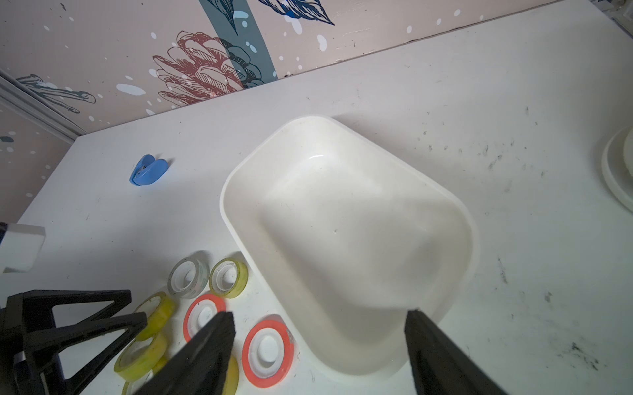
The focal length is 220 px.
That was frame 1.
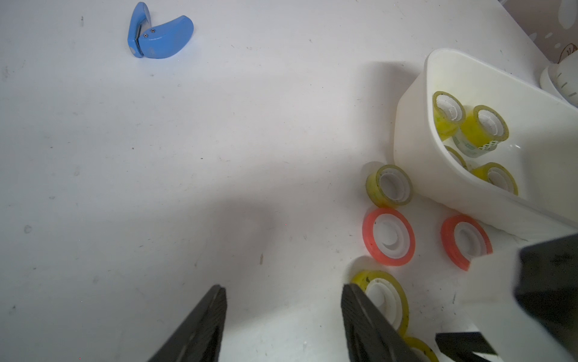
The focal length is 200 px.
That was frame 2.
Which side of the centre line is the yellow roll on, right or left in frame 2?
Right
